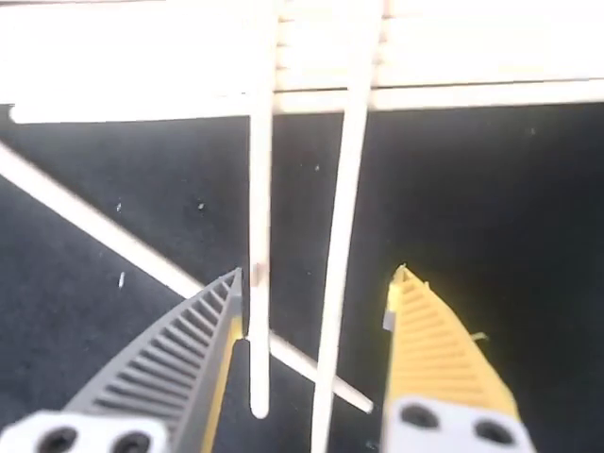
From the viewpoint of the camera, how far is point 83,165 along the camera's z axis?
131mm

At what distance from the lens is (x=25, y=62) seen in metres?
0.119

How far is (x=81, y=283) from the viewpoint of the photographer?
14.1 cm

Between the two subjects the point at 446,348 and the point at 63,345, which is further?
the point at 63,345

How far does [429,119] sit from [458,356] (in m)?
0.069

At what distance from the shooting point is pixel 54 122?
12.6cm

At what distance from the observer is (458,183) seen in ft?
0.432

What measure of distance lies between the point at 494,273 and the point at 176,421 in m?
0.108

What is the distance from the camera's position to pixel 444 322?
0.333 ft

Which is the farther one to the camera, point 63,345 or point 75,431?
point 63,345

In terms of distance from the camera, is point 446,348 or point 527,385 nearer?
point 446,348

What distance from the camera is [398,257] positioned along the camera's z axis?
0.138m

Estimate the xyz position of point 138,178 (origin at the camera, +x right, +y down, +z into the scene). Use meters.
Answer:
(-0.047, -0.013, 0.132)

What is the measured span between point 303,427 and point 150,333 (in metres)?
0.084

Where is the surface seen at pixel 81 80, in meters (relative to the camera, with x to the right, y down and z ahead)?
(-0.059, -0.039, 0.120)

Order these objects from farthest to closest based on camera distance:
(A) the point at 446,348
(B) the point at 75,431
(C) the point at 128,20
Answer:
(C) the point at 128,20, (A) the point at 446,348, (B) the point at 75,431

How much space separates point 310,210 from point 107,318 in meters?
0.077

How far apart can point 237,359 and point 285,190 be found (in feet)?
0.205

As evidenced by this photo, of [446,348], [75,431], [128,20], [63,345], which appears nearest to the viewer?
[75,431]

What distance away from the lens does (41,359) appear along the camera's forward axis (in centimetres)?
14.9

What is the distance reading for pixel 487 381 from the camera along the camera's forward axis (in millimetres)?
84

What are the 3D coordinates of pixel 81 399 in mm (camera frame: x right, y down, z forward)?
(-39, 33, 79)

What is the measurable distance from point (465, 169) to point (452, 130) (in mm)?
13
